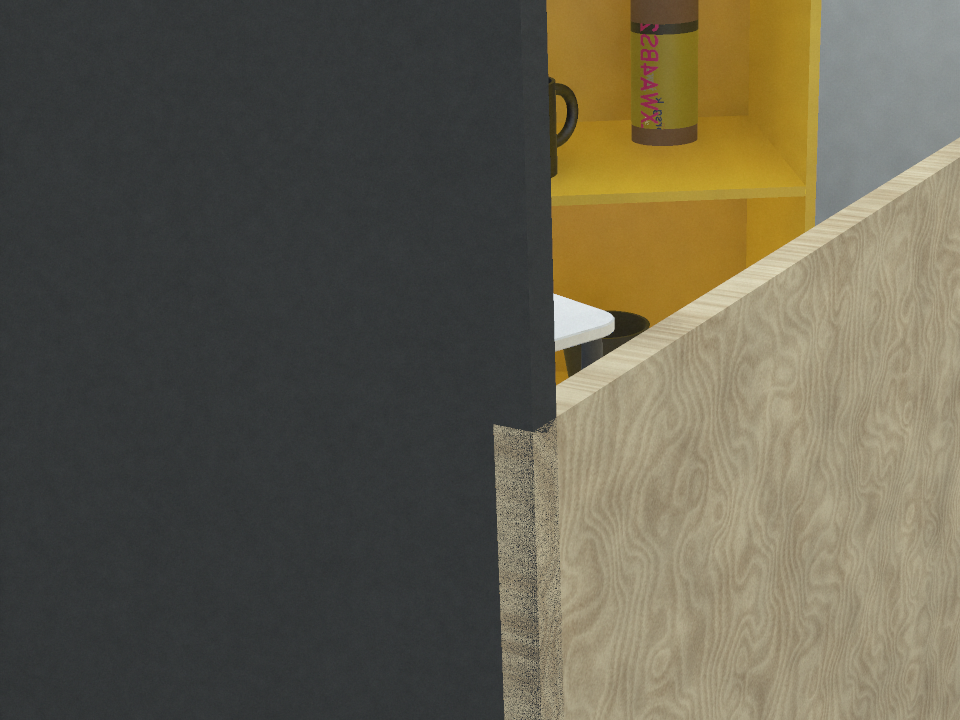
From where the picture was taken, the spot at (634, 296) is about 1.65m away.
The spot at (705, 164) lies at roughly 1.41m from the camera.
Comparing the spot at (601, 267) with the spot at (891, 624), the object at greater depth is the spot at (601, 267).
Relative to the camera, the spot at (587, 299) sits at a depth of 1.65m.
